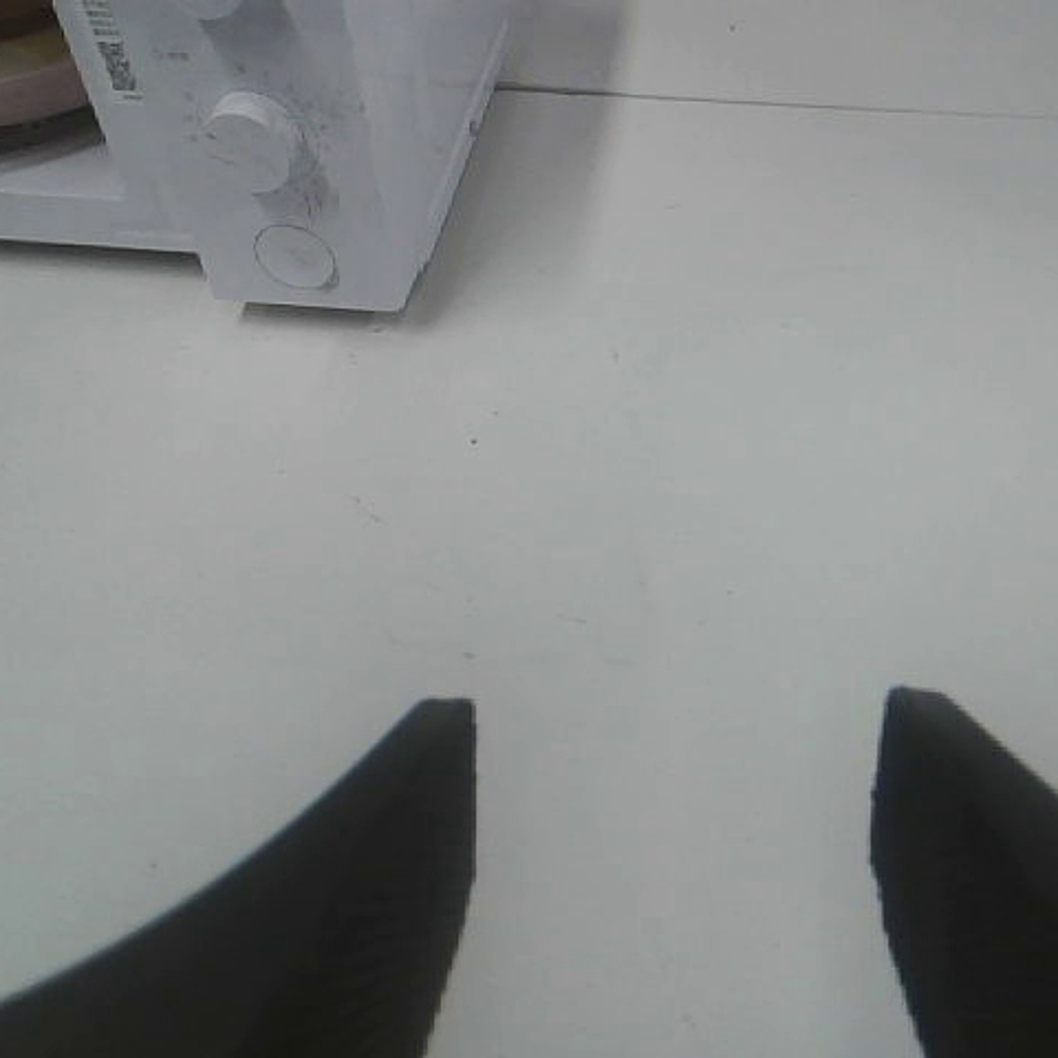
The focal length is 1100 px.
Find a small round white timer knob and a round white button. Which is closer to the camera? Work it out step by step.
Small round white timer knob: pixel (256, 142), depth ≈ 44.3 cm
Round white button: pixel (294, 254), depth ≈ 50.3 cm
Depths: 44.3 < 50.3
Answer: small round white timer knob
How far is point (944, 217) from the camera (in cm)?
62.0
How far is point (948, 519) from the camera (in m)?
0.474
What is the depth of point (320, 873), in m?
0.081
